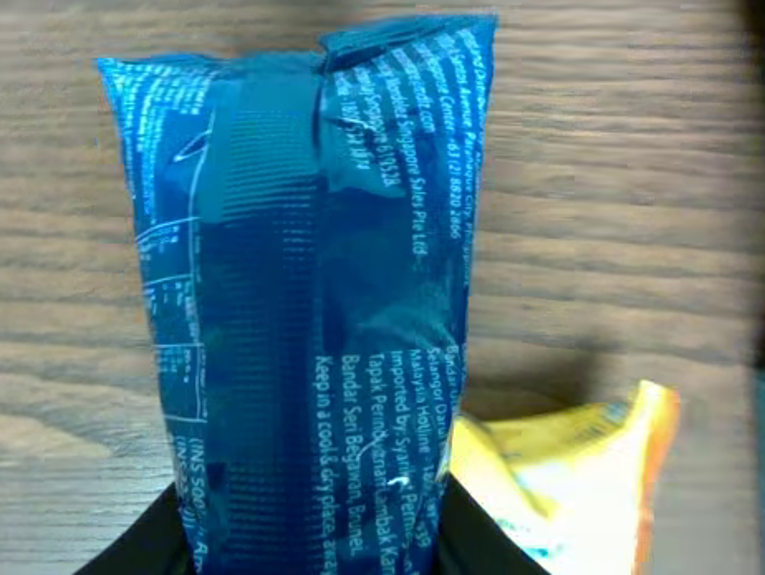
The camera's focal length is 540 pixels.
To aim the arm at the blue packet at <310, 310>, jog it 0.1 centimetres to the right and 4.2 centimetres up.
